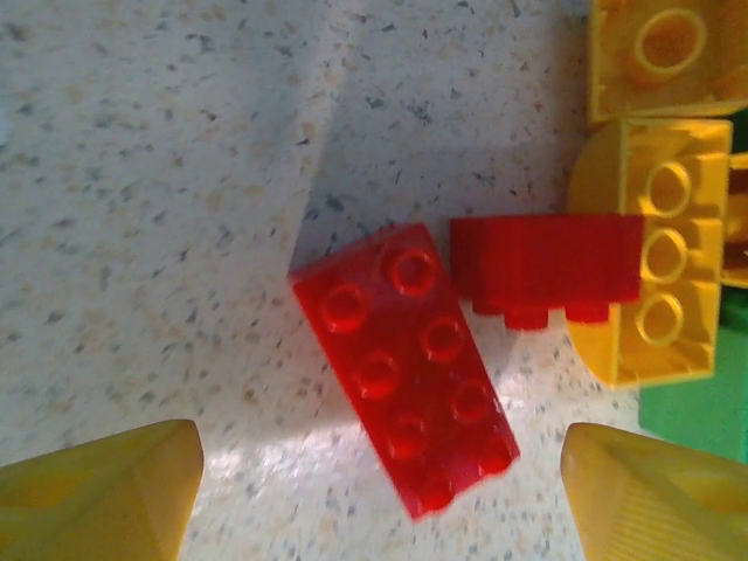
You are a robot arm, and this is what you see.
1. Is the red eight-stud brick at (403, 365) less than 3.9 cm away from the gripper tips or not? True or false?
True.
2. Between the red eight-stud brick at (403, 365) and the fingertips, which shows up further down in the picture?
The fingertips.
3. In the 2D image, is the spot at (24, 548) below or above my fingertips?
Below.
